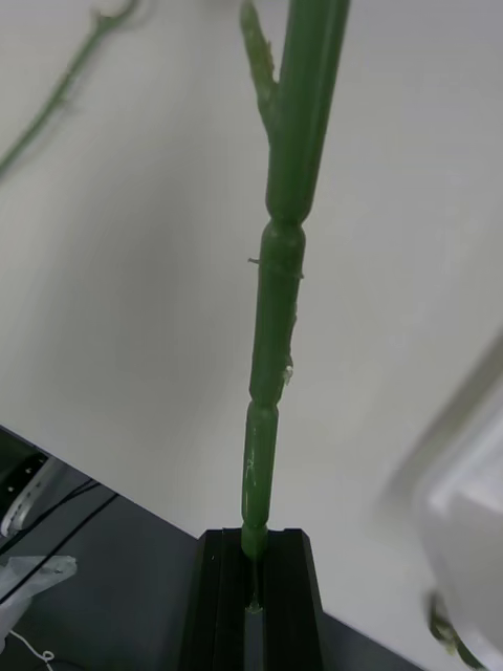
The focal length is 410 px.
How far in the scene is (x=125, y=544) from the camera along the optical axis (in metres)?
1.672

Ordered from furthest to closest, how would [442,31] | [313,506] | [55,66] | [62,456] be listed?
[62,456] → [313,506] → [55,66] → [442,31]

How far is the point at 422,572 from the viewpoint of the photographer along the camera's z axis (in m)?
0.362

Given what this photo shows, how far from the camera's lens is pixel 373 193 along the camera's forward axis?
0.261 meters

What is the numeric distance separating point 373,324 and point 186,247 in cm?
14.8

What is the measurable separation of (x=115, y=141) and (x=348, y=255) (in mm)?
184

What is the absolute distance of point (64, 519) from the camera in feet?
5.613

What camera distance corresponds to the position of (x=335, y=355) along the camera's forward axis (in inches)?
12.13

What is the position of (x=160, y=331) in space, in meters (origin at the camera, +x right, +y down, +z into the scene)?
(-0.071, -0.004, 0.342)

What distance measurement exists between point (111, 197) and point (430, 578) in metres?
0.418

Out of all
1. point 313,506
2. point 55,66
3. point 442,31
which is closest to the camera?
point 442,31

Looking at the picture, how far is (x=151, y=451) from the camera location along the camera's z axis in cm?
39.6

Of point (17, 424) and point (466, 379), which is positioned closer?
point (466, 379)

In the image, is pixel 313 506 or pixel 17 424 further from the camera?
pixel 17 424

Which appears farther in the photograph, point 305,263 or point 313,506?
point 313,506

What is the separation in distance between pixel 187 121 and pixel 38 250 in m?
0.168

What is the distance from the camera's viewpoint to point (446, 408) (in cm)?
30.0

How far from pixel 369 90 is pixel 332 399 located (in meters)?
0.211

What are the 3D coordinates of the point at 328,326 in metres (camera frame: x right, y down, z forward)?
(0.060, -0.008, 0.301)

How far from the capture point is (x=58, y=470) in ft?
2.210

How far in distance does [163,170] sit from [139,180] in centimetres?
2.1

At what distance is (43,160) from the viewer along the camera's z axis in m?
0.313

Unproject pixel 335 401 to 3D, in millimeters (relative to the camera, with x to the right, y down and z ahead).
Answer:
(70, 50, 322)
